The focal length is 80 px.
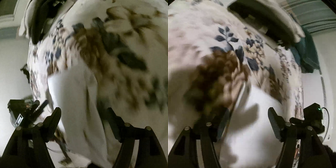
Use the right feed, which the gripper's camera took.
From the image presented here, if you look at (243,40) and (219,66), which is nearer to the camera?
(219,66)

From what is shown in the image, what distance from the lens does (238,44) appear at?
0.190m

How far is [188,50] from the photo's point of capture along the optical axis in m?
0.096

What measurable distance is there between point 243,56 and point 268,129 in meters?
0.207

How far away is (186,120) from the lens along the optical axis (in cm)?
8.0

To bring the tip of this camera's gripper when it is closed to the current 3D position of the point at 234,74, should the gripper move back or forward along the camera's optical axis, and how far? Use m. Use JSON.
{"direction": "forward", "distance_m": 0.037}

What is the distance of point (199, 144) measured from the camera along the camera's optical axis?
0.261 ft

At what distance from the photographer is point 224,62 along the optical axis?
0.151m

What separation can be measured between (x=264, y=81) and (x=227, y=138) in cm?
18.8

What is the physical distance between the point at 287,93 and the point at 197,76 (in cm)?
39.5

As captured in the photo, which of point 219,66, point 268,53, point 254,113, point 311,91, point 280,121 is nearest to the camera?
point 280,121

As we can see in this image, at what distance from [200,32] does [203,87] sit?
11.9 centimetres

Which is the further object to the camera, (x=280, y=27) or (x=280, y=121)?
(x=280, y=27)

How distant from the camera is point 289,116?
0.384 metres

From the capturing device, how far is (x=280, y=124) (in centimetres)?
7.8

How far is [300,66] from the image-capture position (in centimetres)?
88.1

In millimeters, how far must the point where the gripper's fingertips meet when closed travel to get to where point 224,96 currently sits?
49

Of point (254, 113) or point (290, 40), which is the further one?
point (290, 40)

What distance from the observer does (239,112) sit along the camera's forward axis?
15.2cm

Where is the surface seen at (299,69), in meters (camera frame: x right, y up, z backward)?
(0.602, 0.188, -0.859)

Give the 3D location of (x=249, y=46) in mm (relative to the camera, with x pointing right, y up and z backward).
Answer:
(-8, 113, -221)

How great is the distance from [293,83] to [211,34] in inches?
21.95

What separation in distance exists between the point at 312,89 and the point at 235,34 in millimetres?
1109

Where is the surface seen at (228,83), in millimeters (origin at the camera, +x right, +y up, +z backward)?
(-46, 1, -149)

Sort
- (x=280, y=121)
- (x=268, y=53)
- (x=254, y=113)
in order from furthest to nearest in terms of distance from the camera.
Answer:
1. (x=268, y=53)
2. (x=254, y=113)
3. (x=280, y=121)

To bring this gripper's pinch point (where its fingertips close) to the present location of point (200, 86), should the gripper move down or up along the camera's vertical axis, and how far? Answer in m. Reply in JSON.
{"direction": "up", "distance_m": 0.038}

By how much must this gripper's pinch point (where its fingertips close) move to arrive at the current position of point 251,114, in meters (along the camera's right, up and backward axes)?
(0.005, -0.026, -0.040)
